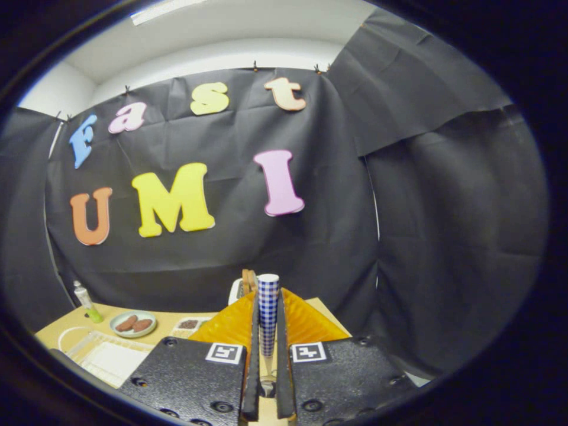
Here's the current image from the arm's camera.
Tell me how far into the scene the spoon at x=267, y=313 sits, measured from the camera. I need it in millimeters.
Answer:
110 mm
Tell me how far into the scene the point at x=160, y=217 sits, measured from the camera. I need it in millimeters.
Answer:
654 mm
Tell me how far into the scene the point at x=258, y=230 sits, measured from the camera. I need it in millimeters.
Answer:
742 mm
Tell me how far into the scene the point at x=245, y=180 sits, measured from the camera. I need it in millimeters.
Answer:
749 mm
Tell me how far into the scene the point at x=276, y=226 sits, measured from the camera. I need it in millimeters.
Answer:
761 mm
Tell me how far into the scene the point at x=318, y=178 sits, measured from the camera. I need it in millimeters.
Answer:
815 mm
